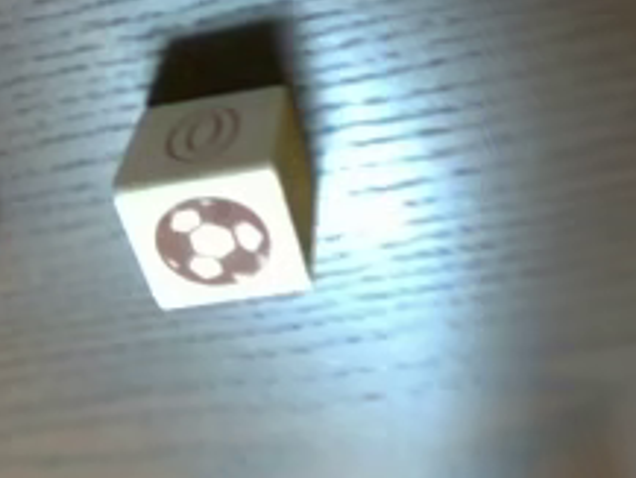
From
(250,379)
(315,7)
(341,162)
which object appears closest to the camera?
(315,7)

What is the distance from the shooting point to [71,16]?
18.2cm

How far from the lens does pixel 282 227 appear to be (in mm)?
174

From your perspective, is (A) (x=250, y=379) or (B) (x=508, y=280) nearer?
(B) (x=508, y=280)

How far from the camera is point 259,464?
26.0 centimetres

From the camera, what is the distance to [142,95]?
193mm

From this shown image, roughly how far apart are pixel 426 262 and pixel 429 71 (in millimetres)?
49

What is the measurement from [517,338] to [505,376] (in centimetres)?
1.3

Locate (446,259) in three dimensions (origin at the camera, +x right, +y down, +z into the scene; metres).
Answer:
(0.029, 0.004, 0.215)

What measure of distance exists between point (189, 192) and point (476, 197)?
0.218 feet

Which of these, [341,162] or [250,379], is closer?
[341,162]

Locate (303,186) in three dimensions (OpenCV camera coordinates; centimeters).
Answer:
(-0.3, -1.1, 19.1)

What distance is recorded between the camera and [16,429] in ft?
0.84

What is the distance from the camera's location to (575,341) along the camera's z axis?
228 mm

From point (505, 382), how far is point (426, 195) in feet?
0.20

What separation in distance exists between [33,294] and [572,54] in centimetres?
13.3

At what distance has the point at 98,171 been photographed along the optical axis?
20.4 centimetres

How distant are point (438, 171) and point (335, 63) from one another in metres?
0.03

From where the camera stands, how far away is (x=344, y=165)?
7.89 inches

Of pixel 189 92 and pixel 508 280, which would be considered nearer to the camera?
pixel 189 92

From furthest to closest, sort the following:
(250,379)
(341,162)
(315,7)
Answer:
(250,379) → (341,162) → (315,7)

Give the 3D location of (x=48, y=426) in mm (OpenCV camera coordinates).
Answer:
(-69, 48, 254)

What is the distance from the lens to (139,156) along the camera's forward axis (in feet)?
0.58
